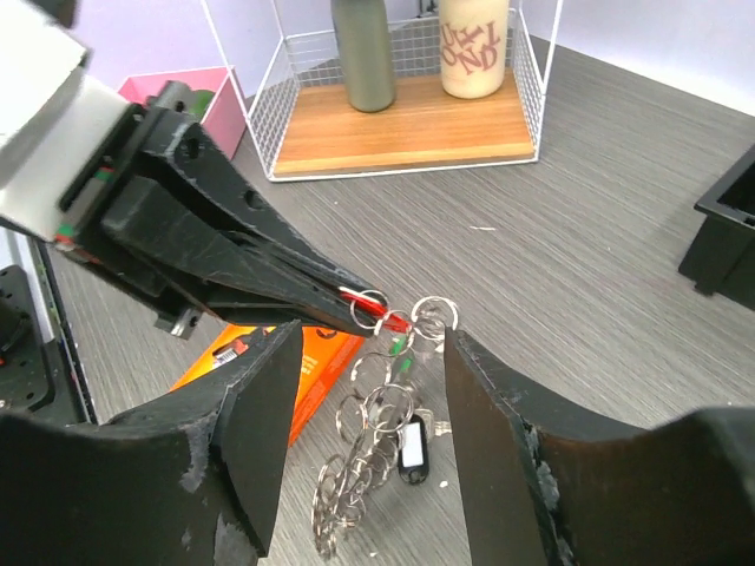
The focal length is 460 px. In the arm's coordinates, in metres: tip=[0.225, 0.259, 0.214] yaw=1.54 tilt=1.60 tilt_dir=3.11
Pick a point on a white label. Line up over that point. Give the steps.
White label: pixel (413, 456)
Where the gripper would land: (417, 510)
Gap right in the image ≈ -0.001 m
Gap up in the image ≈ 0.032 m
Image right, in the arm's axes = (cos(yaw), sin(yaw)) = (cos(1.54), sin(1.54)) = (0.031, 1.000)
Image up, in the arm's axes = (-sin(yaw), cos(yaw)) = (-1.000, 0.031)
Move = gap right × image right + gap up × image up = -0.001 × (0.031, 1.000) + 0.032 × (-1.000, 0.031) = (-0.032, 0.000) m
New position = tip + move = (0.225, 0.259) + (-0.032, 0.000) = (0.193, 0.259) m
Length of the move = √((-0.032)² + 0.000²) = 0.032 m
Lined up before the move (within 0.02 m)? 0.032 ≥ 0.02, so no
